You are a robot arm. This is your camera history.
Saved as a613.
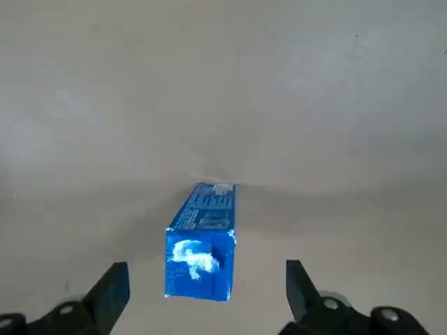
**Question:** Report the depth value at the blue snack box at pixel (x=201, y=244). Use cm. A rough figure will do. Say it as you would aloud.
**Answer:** twenty-one centimetres

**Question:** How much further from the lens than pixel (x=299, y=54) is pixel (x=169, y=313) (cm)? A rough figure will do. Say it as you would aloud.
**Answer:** six centimetres

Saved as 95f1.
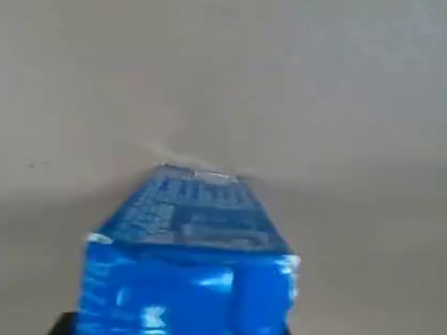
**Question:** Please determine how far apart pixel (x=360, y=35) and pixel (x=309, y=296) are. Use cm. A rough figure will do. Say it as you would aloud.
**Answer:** eighteen centimetres

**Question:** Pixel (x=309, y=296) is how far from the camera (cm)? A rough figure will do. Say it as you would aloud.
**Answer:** twenty-nine centimetres

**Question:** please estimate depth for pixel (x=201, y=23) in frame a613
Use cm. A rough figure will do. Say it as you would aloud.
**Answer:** thirty-five centimetres

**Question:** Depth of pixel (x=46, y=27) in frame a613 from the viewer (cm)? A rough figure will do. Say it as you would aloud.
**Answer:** thirty-six centimetres

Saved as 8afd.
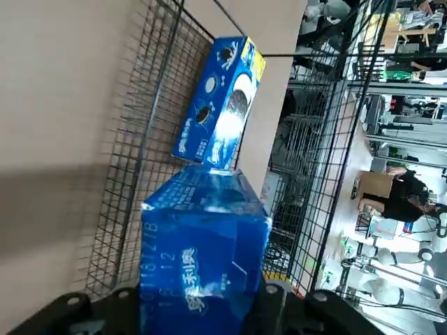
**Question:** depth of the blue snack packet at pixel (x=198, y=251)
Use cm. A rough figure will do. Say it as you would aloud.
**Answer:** nine centimetres

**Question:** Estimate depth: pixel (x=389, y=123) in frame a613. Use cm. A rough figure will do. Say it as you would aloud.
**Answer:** thirty-seven centimetres

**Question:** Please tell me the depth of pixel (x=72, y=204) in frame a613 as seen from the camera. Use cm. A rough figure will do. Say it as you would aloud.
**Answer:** thirty-nine centimetres

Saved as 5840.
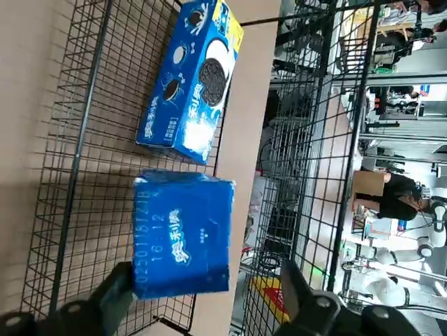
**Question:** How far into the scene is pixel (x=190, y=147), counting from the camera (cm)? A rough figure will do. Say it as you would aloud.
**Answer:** twenty-eight centimetres

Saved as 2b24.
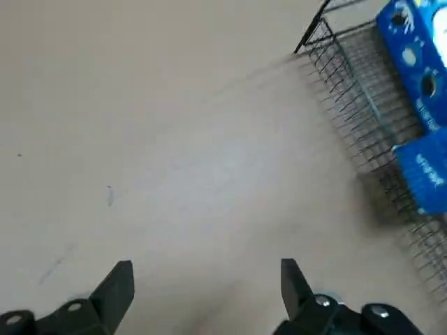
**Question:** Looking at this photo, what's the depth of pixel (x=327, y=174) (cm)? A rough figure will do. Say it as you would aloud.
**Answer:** thirty centimetres

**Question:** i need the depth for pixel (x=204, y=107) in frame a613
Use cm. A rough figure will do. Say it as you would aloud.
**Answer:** thirty-seven centimetres

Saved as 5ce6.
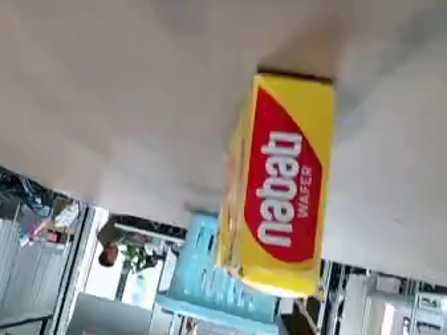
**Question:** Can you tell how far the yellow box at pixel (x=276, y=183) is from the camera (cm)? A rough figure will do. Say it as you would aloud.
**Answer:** twenty-two centimetres

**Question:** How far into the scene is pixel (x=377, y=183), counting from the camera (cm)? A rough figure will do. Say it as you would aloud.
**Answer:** forty-two centimetres

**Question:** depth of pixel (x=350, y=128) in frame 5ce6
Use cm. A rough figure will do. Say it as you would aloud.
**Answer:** thirty centimetres

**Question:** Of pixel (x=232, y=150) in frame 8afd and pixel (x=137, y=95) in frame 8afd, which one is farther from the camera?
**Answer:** pixel (x=232, y=150) in frame 8afd

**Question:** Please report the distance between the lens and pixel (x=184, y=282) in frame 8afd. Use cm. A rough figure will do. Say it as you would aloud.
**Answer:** nine centimetres

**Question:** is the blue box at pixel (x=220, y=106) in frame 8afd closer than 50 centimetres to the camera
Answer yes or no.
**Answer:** yes

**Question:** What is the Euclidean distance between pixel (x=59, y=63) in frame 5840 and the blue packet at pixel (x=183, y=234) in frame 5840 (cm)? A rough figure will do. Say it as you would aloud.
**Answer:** nineteen centimetres

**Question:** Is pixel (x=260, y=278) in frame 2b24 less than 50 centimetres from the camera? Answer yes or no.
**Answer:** yes

